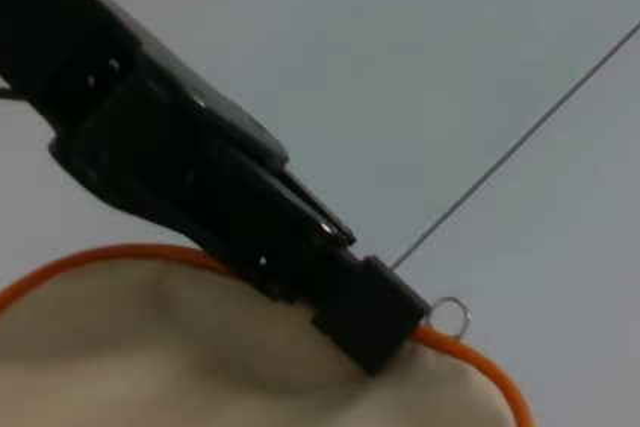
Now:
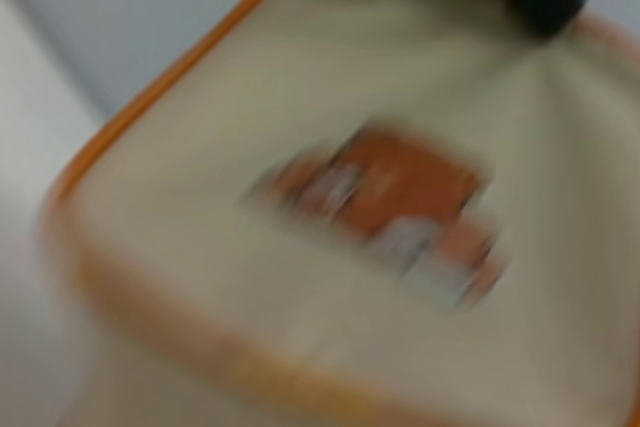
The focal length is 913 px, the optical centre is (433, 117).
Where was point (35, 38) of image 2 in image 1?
out of view
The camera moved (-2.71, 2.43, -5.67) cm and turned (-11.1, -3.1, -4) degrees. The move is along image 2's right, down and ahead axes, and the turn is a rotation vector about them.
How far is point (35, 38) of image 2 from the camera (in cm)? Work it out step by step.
Same point in image 1: out of view, so can't triangulate
Depth ~ 75.5 cm
